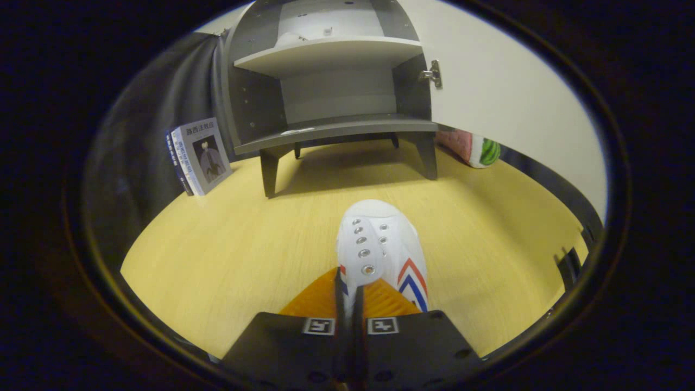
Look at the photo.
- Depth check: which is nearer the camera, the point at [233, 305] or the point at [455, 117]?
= point at [233, 305]
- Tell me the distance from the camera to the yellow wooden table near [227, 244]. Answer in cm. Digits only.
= 22.0
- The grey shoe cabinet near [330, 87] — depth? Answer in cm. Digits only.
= 40.8
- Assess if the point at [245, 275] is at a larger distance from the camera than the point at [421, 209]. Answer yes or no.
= No
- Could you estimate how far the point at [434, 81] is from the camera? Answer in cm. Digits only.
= 19.5
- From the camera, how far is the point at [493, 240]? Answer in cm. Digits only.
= 18.0
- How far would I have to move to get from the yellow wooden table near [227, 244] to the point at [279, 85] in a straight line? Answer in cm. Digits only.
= 48.4
